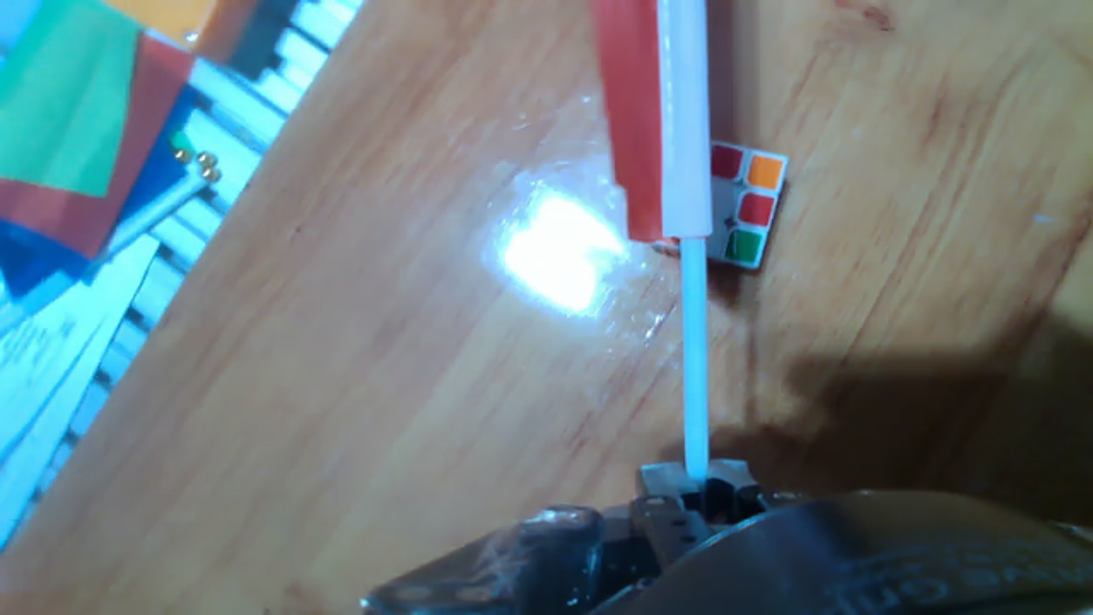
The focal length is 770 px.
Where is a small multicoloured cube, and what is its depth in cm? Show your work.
Position in the image: (748, 169)
Edges: (728, 262), (751, 149)
Span in the image = √((751 - 728)² + (262 - 149)²) = 115 px
Real span ≈ 5.5 cm
Depth = focal length × real span / span in the image = 770 × 5.5 / 115 = 36.8 cm
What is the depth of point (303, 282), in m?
0.46
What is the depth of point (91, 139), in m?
0.48
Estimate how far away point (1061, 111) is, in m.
0.40
